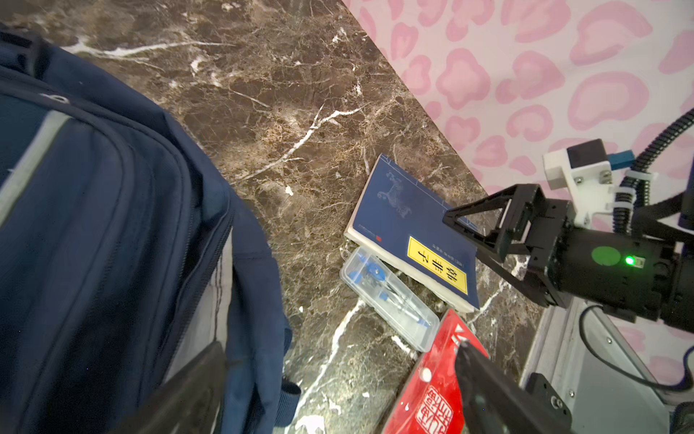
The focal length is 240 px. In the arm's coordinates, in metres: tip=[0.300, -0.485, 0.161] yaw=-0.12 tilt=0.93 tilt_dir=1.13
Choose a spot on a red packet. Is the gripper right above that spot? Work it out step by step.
Red packet: at (427, 409)
Where the gripper would land: (281, 342)
Error right in the image ~ 0.165 m
Error up in the image ~ -0.065 m
Image right, in the arm's axes = (cos(yaw), sin(yaw)) = (cos(-0.12), sin(-0.12)) = (0.993, -0.120)
Image up, in the arm's axes = (-sin(yaw), cos(yaw)) = (0.120, 0.993)
Move = error right * image right + error up * image up = 0.165 * (0.993, -0.120) + (-0.065) * (0.120, 0.993) = (0.156, -0.084) m
New position = tip + move = (0.300, -0.485) + (0.156, -0.084) = (0.456, -0.569) m
Distance to move = sqrt(0.156**2 + (-0.084)**2) = 0.177 m
Lined up (within 0.02 m)? 0.177 >= 0.02, so no
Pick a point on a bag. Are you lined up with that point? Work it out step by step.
Bag: at (160, 213)
Where the gripper would land: (281, 342)
Error right in the image ~ -0.092 m
Error up in the image ~ 0.078 m
Image right, in the arm's axes = (cos(yaw), sin(yaw)) = (cos(-0.12), sin(-0.12)) = (0.993, -0.120)
Image up, in the arm's axes = (-sin(yaw), cos(yaw)) = (0.120, 0.993)
Move = error right * image right + error up * image up = -0.092 * (0.993, -0.120) + 0.078 * (0.120, 0.993) = (-0.082, 0.088) m
New position = tip + move = (0.300, -0.485) + (-0.082, 0.088) = (0.218, -0.397) m
Distance to move = sqrt((-0.082)**2 + 0.088**2) = 0.120 m
Lined up (within 0.02 m)? 0.120 >= 0.02, so no
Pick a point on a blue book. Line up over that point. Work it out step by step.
Blue book: at (396, 225)
Where the gripper would land: (281, 342)
Error right in the image ~ 0.140 m
Error up in the image ~ 0.120 m
Image right, in the arm's axes = (cos(yaw), sin(yaw)) = (cos(-0.12), sin(-0.12)) = (0.993, -0.120)
Image up, in the arm's axes = (-sin(yaw), cos(yaw)) = (0.120, 0.993)
Move = error right * image right + error up * image up = 0.140 * (0.993, -0.120) + 0.120 * (0.120, 0.993) = (0.153, 0.102) m
New position = tip + move = (0.300, -0.485) + (0.153, 0.102) = (0.453, -0.383) m
Distance to move = sqrt(0.153**2 + 0.102**2) = 0.184 m
Already lined up (within 0.02 m)? 0.184 >= 0.02, so no
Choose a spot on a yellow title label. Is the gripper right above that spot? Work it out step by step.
Yellow title label: at (420, 254)
Where the gripper would land: (281, 342)
Error right in the image ~ 0.170 m
Error up in the image ~ 0.087 m
Image right, in the arm's axes = (cos(yaw), sin(yaw)) = (cos(-0.12), sin(-0.12)) = (0.993, -0.120)
Image up, in the arm's axes = (-sin(yaw), cos(yaw)) = (0.120, 0.993)
Move = error right * image right + error up * image up = 0.170 * (0.993, -0.120) + 0.087 * (0.120, 0.993) = (0.179, 0.066) m
New position = tip + move = (0.300, -0.485) + (0.179, 0.066) = (0.479, -0.419) m
Distance to move = sqrt(0.179**2 + 0.066**2) = 0.191 m
Lined up (within 0.02 m)? 0.191 >= 0.02, so no
